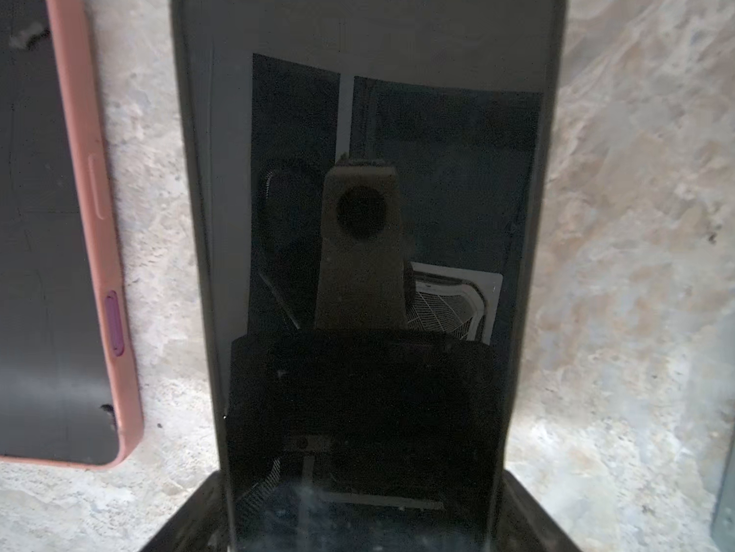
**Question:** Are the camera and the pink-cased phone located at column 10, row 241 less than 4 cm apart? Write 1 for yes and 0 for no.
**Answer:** 0

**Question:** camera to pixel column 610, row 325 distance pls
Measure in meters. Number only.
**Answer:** 0.107

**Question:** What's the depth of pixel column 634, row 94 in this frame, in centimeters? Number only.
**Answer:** 9.8

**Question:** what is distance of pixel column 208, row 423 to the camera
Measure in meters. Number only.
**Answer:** 0.117

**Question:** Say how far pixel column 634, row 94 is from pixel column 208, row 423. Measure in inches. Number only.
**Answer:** 6.5

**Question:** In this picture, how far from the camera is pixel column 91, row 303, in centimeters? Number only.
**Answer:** 10.1

